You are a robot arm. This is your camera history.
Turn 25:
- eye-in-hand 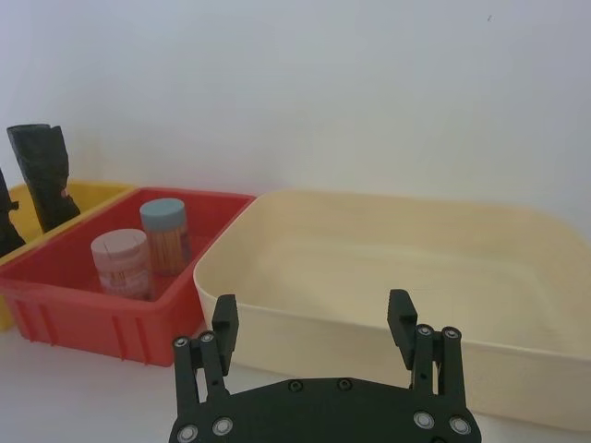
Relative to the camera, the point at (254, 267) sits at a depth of 41cm.
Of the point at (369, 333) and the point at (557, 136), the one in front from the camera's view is the point at (369, 333).
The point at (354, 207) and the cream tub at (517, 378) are 26cm apart.
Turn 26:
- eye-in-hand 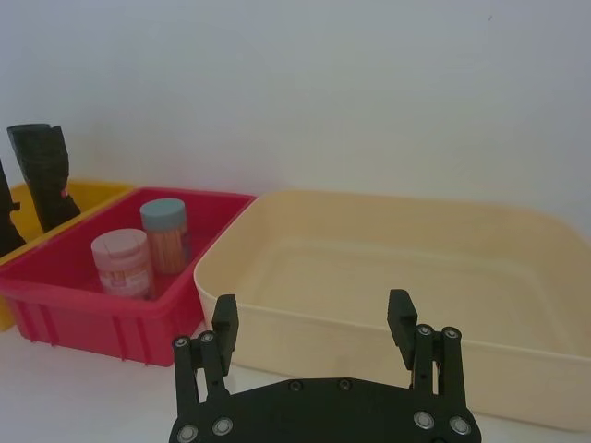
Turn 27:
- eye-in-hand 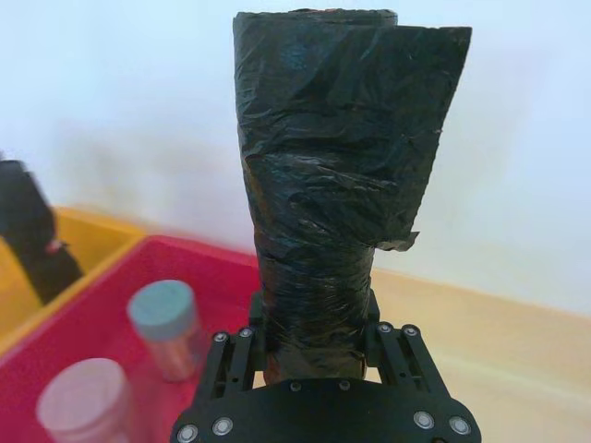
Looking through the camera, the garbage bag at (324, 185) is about 9cm away.
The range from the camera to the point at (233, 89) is 29cm.
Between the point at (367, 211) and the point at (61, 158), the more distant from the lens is the point at (61, 158).
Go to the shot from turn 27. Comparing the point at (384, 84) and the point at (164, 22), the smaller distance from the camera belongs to the point at (384, 84).
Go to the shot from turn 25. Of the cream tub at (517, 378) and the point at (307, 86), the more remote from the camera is the point at (307, 86).
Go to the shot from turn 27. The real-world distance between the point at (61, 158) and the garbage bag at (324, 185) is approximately 46cm.
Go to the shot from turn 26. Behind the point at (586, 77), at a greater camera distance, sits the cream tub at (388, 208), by 11cm.
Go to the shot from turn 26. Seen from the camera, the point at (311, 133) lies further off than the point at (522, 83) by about 9cm.
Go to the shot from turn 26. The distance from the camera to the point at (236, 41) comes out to 41cm.
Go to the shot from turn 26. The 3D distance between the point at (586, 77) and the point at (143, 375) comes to 46cm.
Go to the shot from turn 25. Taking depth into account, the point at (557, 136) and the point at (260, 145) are 32cm apart.
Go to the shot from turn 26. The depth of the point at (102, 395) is 28cm.
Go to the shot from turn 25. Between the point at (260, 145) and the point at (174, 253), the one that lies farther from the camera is the point at (260, 145).
